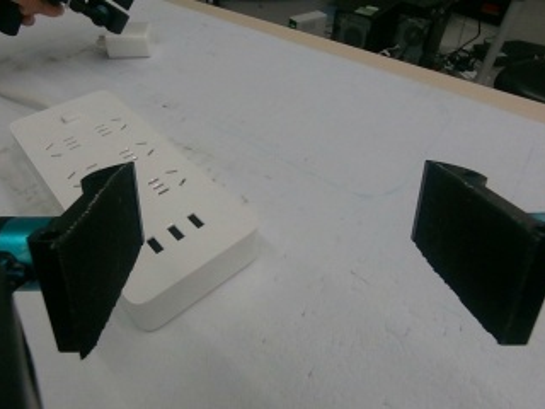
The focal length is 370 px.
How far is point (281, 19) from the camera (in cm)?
244.2
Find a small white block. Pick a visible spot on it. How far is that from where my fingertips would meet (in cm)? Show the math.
Where the fingertips would meet: at (277, 225), depth ≈ 11.2 cm
Small white block: at (126, 41), depth ≈ 42.6 cm
Ahead = object depth - fingertip depth = 42.6 - 11.2 = 31.4 cm
Right of the fingertips ≈ -14.9 cm
Down from the fingertips ≈ -19.4 cm
Straight-line distance = √(ahead² + right² + down²) = √(31.4² + (-14.9)² + (-19.4)²) = 39.8 cm
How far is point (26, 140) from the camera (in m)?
0.28
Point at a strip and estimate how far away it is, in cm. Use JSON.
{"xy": [183, 258], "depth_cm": 20.1}
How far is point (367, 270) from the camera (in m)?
0.23
